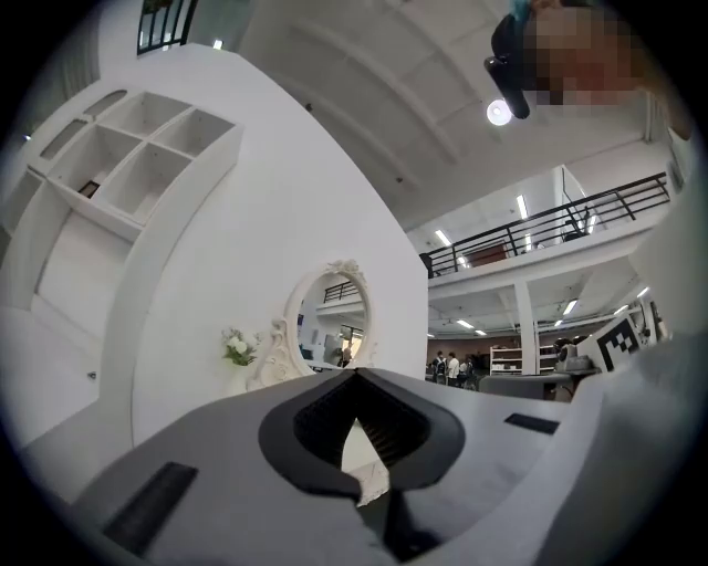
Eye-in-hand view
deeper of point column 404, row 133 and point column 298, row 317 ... point column 404, row 133
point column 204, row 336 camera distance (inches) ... 19.6
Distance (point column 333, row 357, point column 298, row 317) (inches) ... 11.7
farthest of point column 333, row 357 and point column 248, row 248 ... point column 333, row 357
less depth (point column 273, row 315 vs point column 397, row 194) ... point column 273, row 315
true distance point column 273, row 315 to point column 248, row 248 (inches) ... 13.2
